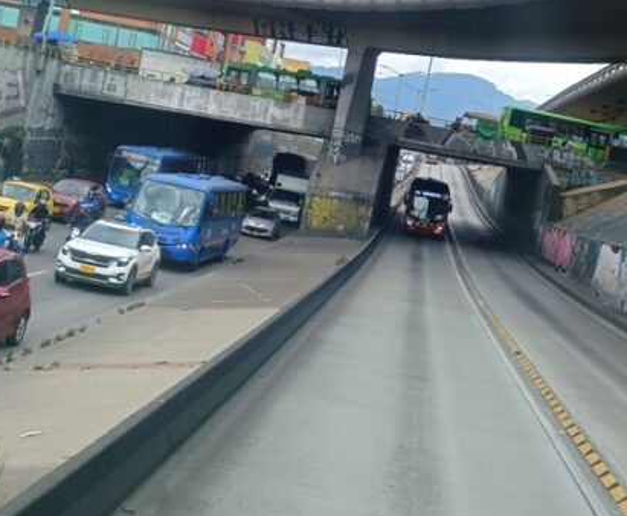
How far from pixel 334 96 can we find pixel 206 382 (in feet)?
165

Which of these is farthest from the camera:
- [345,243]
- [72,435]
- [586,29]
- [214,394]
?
[345,243]

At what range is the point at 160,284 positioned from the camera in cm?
2847

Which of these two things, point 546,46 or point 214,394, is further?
point 546,46

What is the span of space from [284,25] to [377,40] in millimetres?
5487

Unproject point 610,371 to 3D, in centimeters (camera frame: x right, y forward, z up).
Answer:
(636, 2261, -243)

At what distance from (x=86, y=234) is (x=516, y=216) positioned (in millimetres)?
53309

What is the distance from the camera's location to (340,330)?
76.5 ft

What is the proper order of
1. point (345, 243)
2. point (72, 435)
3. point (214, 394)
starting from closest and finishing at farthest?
point (72, 435), point (214, 394), point (345, 243)

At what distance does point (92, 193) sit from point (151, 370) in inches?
1068

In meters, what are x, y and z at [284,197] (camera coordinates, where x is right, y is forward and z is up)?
(-1.62, 59.85, 3.40)

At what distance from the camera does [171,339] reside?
710 inches

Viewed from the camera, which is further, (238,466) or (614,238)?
(614,238)

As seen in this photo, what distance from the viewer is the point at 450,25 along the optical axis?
2028 inches

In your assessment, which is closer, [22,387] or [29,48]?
[22,387]

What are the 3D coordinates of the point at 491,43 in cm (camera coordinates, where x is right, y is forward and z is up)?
(884, 5181, 1062)

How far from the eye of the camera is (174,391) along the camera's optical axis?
33.7 feet

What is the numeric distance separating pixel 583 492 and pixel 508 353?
1204cm

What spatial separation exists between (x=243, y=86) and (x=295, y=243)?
13.3 meters

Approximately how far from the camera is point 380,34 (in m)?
56.8

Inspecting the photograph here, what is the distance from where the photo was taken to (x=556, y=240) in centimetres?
5407

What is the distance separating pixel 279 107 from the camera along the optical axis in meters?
56.1

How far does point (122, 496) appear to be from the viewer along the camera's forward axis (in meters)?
8.43
